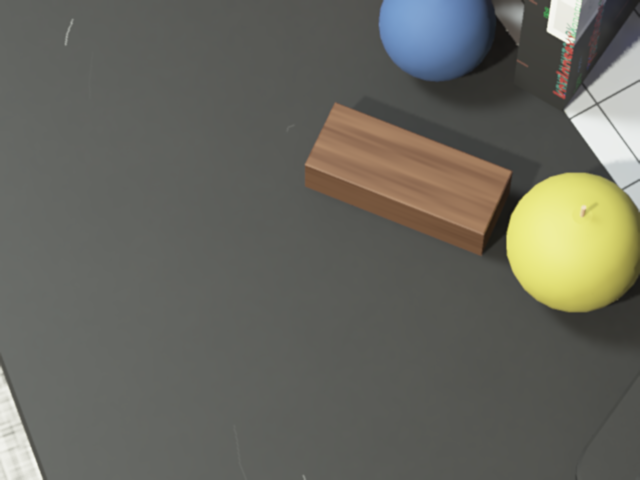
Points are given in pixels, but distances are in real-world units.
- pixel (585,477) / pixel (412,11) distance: 1 ft
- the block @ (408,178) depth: 5 ft
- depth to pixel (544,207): 5 ft
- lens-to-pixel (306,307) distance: 5 ft
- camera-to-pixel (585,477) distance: 5 ft
